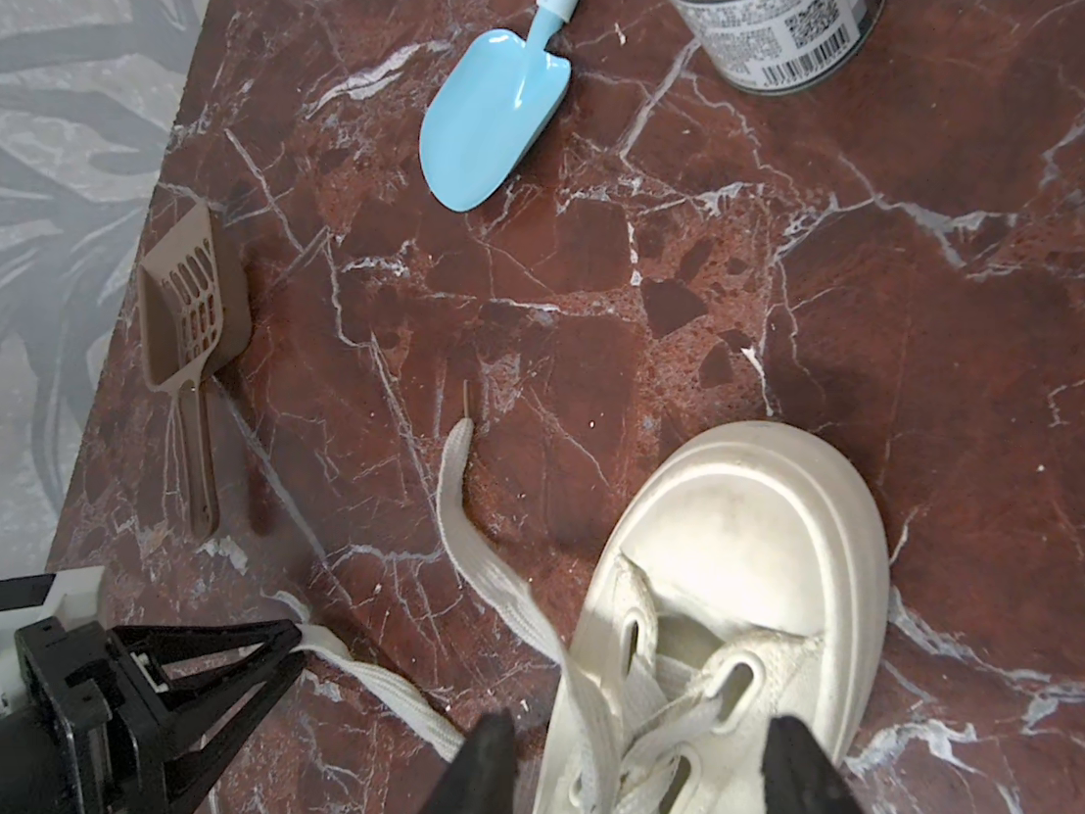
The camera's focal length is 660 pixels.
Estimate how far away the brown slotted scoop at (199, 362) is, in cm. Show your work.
Actual size ~ 19.4 cm
Edges: (184, 215), (217, 527)
Size in the image = sqrt((217 - 184)**2 + (527 - 215)**2) = 314 px
Distance from the camera = focal length * actual size / size in the image = 660 * 19.4 / 314 = 40.8 cm
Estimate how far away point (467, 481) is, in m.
0.32
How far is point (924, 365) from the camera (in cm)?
22.7
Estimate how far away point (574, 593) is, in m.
0.28
